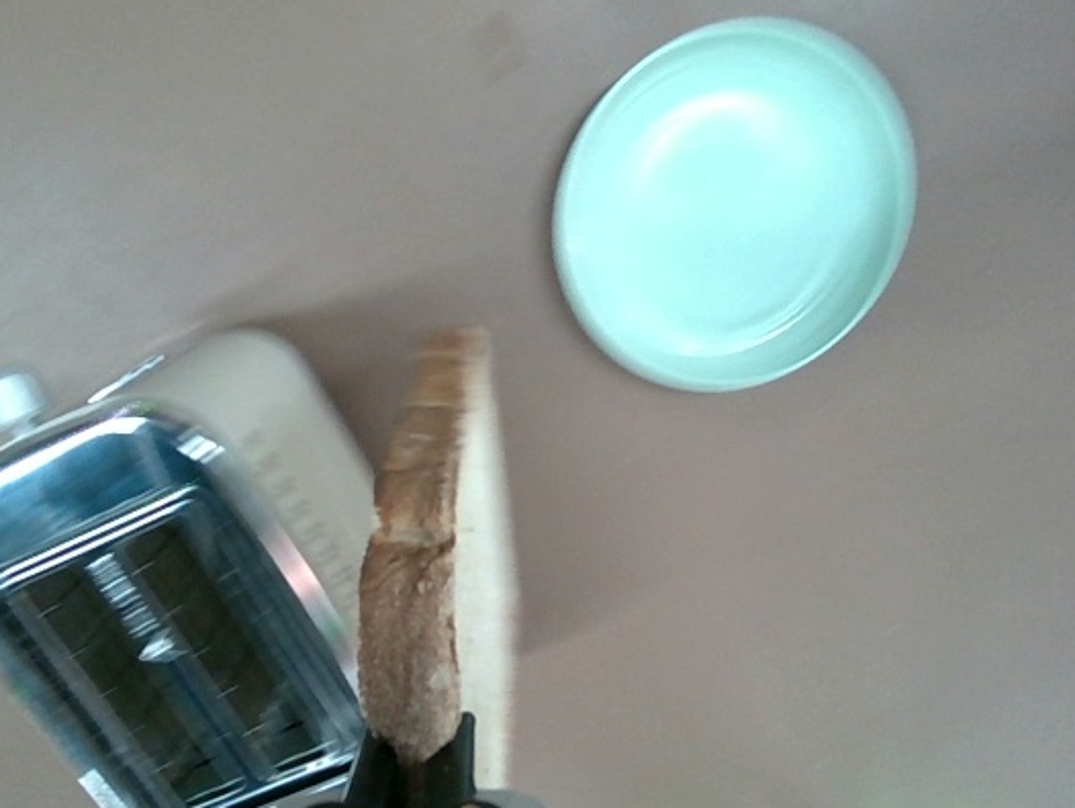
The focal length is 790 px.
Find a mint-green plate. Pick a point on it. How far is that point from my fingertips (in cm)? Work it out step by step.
Where the fingertips would meet: pixel (420, 758), depth ~ 16.4 cm
Mint-green plate: pixel (734, 203), depth ~ 46.0 cm
Forward = object depth - fingertip depth = 46.0 - 16.4 = 29.6 cm
Right of the fingertips ~ 16.4 cm
Down from the fingertips ~ -21.1 cm
Total distance = sqrt(forward**2 + right**2 + down**2) = sqrt(29.6**2 + 16.4**2 + (-21.1)**2) = 39.9 cm
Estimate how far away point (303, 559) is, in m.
0.352
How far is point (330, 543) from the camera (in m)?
0.389
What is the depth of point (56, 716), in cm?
36.5
